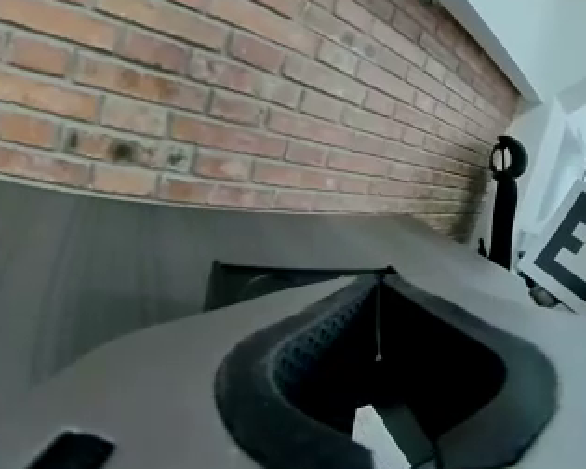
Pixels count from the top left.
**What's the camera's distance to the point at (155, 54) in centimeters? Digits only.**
41.4

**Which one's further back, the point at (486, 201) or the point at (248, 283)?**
point at (486, 201)

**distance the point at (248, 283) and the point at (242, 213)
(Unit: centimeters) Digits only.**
33.0

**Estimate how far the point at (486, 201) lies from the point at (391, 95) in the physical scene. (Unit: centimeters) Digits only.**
93.1

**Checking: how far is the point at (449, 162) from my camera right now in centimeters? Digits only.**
94.4

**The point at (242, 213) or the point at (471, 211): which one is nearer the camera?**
point at (242, 213)

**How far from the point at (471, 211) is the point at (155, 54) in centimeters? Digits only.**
140.9

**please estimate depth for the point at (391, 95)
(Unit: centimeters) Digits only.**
66.5

